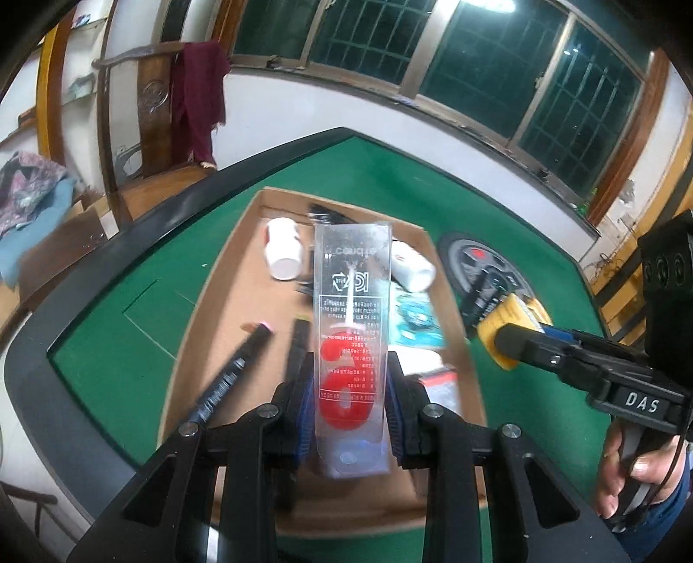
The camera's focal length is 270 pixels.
- Check whether the surface at (545, 343) lies at a greater depth than the surface at (448, 117). True or false?
- False
- From this vantage point, how far off is the surface at (471, 126) (meters)? Answer in a sentence.
- The estimated depth of the surface at (471, 126) from the camera is 1.062 meters.
- Would you say the surface at (518, 410) sits under 0.1 meters away from the camera? True or false?
- False
- How far off is the surface at (471, 126) from the surface at (186, 231) (meters)? Answer in a sentence.
- The estimated distance from the surface at (471, 126) to the surface at (186, 231) is 1.406 meters.
- Is it the case that the surface at (186, 231) lies farther from the camera than the surface at (397, 436)? True or false?
- True
- What's the camera's distance to the surface at (335, 218) (meters)? Answer in a sentence.
- The camera is separated from the surface at (335, 218) by 0.249 meters.
- How long would a straight line from the surface at (397, 436) to the surface at (448, 117) be (meters)? Reply in plain English.
- Straight-line distance, the surface at (397, 436) to the surface at (448, 117): 1.464 meters.
- Please determine how far apart the surface at (335, 218) and the surface at (518, 410) are. I need it in meters. Answer in a sentence.
- As the crow flies, the surface at (335, 218) to the surface at (518, 410) is 0.271 meters.
